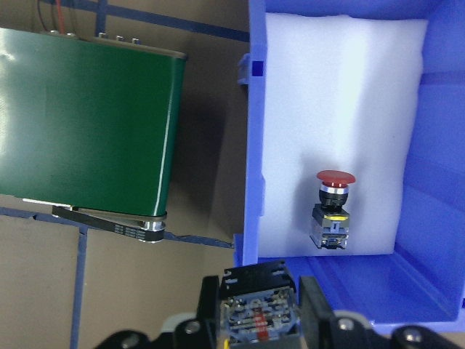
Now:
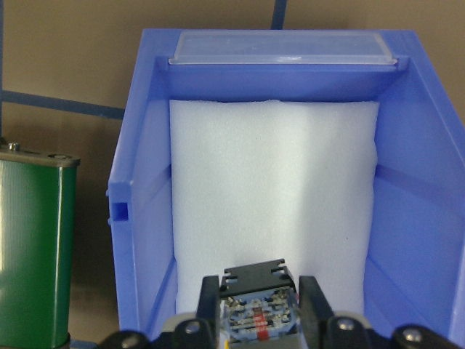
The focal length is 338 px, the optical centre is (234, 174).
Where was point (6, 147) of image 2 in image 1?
[129, 40]
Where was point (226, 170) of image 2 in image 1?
[300, 75]
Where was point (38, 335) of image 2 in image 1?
[147, 204]
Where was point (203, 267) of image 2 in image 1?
[275, 159]
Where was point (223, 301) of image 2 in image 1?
moved
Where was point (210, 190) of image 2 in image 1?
[286, 91]
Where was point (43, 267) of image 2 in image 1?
[157, 144]
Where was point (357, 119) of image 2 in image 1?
[409, 34]
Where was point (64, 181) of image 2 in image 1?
[179, 70]
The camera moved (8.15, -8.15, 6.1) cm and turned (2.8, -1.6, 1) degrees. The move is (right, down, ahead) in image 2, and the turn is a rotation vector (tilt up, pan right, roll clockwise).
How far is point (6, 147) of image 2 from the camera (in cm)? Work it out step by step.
In image 1: (129, 40)
Lens distortion: small
Without the rotation = (129, 40) rotated by (-2.8, 1.6, -1) degrees = (139, 61)
Shift in x = 139 - 6 = 133 px
Pixels from centre = 139 - 234 = -95 px
Depth = (focal length * move right - pixels from centre * move ahead) / shift = (338 * 8.15 - (-95) * 6.1) / 133 = (2754.7 - (-579.5)) / 133 = 3334.2 / 133 = 25.1 cm
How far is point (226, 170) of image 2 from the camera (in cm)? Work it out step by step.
In image 1: (300, 75)
Lens distortion: small
Without the rotation = (300, 75) rotated by (-2.8, 1.6, -1) degrees = (307, 91)
Shift in x = 307 - 226 = 81 px
Pixels from centre = 307 - 234 = 73 px
Depth = (focal length * move right - pixels from centre * move ahead) / shift = (338 * 8.15 - 73 * 6.1) / 81 = (2754.7 - 445.3) / 81 = 2309.4 / 81 = 28.5 cm
